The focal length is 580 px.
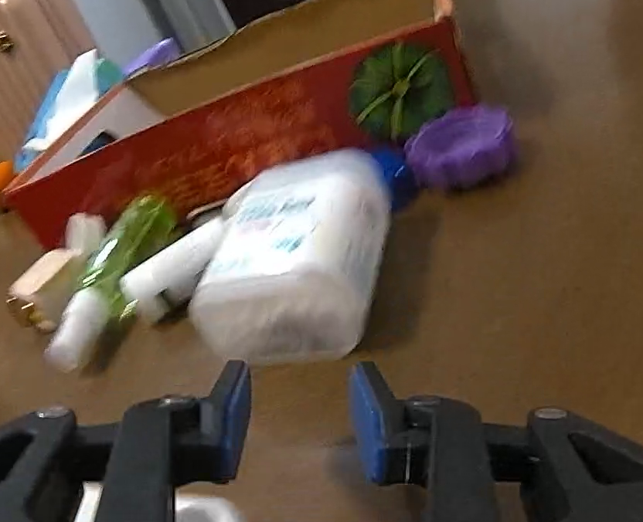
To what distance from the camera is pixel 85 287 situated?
296 millimetres

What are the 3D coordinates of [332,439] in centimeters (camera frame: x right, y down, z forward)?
(0.4, 6.0, 18.7)

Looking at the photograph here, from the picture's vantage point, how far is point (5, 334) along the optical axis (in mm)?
357

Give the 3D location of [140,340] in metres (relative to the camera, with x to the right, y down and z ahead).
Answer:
(-0.092, 0.041, 0.282)

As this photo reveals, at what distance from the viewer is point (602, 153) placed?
24.8 centimetres

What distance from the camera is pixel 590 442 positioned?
8.2 cm

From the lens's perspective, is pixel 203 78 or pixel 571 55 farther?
pixel 203 78

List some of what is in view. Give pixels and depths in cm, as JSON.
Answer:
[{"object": "large white bottle", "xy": [297, 269], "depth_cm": 20.1}, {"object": "purple dish", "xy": [464, 146], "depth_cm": 26.5}, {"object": "green tube", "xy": [127, 238], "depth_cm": 32.6}, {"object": "red cardboard box", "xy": [267, 138], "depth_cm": 32.7}]

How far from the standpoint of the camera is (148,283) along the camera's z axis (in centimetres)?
27.3

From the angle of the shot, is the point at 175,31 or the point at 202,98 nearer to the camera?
the point at 202,98

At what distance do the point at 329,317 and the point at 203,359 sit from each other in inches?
2.93

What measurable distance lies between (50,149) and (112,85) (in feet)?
0.51

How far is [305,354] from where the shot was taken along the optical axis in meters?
0.22

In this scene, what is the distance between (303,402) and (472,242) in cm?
9.8

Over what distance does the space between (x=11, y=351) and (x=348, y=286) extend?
25.1cm

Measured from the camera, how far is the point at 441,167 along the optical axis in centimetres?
26.4

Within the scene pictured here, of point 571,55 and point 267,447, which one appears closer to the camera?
point 267,447

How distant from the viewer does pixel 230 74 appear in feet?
1.78
